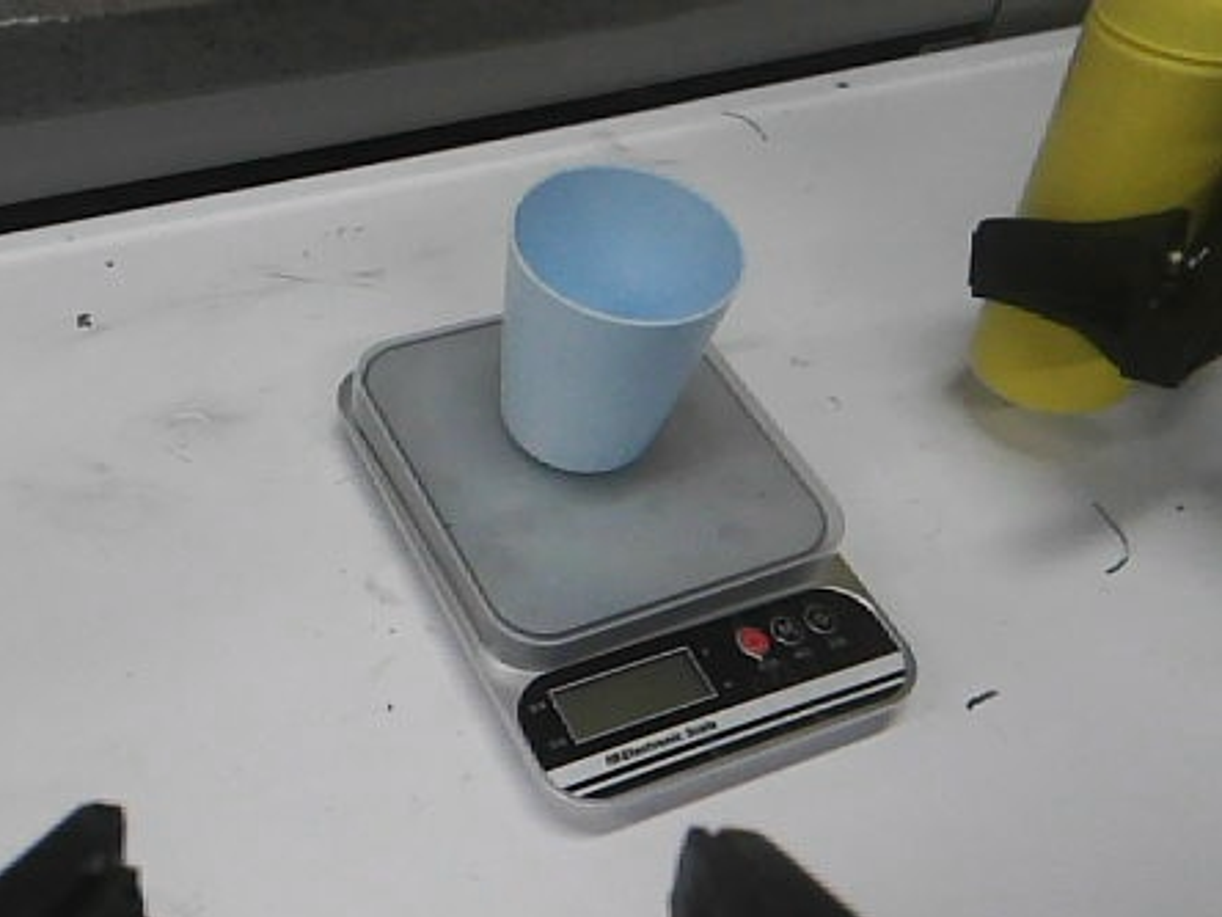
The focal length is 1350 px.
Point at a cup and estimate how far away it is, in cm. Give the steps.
Pixel: (620, 260)
Endpoints: (526, 450), (662, 177)
Size in the image = √((662 - 526)² + (450 - 177)²) = 305 px
True size ≈ 10.0 cm
Depth = focal length × true size / size in the image = 1350 × 10.0 / 305 = 44.3 cm
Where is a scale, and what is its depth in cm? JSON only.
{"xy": [664, 618], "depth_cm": 45.7}
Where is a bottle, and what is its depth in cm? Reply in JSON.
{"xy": [1171, 81], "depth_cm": 45.0}
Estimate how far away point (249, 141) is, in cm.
59.9
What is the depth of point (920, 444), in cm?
56.3
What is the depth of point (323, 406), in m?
0.535
